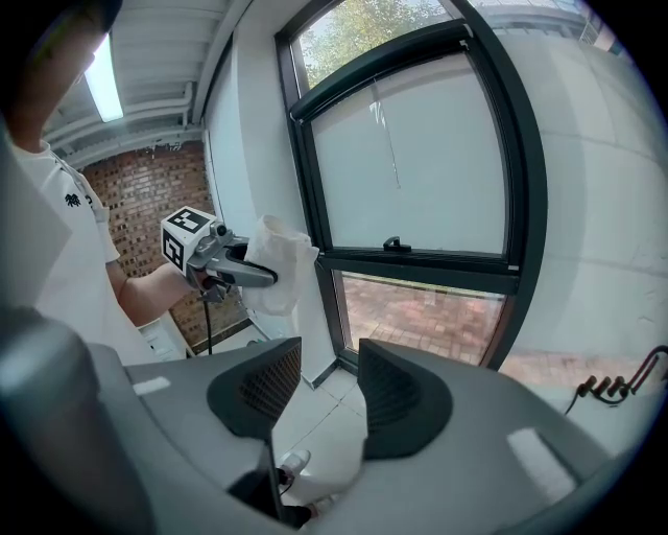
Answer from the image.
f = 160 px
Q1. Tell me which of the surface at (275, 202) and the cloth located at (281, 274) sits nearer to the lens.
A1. The cloth located at (281, 274), I think.

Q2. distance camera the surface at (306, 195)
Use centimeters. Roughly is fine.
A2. About 68 centimeters.

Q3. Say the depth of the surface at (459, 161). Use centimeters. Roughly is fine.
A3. The surface at (459, 161) sits about 34 centimeters away.

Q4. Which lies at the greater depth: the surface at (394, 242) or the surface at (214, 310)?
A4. The farther one is the surface at (214, 310).

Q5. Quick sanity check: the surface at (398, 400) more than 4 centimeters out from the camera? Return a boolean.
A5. true

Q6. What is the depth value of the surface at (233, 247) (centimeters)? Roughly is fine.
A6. It's roughly 23 centimeters from the lens.

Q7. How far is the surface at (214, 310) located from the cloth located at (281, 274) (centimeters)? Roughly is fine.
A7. Close to 177 centimeters.

